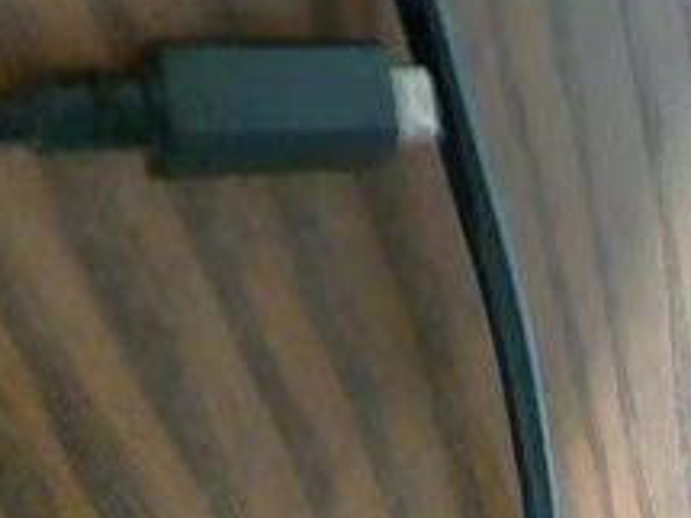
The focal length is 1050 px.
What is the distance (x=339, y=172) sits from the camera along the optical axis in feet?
0.331

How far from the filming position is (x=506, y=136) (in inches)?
4.49

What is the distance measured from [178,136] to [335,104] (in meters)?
0.015

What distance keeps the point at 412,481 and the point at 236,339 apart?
0.115ft

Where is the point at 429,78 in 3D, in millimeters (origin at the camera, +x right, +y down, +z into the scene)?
(8, -17, 102)

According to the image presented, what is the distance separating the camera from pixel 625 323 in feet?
0.453

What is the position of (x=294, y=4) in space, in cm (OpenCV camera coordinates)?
(-0.5, -2.2, 9.3)

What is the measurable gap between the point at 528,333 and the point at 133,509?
0.052 metres

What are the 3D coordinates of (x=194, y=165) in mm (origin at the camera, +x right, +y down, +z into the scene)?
(-13, -8, 88)

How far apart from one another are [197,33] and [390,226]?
0.030 metres

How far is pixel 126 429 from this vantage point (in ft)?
0.321

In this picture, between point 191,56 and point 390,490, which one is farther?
point 390,490

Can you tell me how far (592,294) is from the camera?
0.132 m

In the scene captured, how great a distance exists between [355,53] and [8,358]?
41 mm

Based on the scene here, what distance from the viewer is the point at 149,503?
103mm

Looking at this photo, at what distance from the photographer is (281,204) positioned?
3.92 inches

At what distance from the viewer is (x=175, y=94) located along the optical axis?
85 mm

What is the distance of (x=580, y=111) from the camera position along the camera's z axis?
0.392 feet
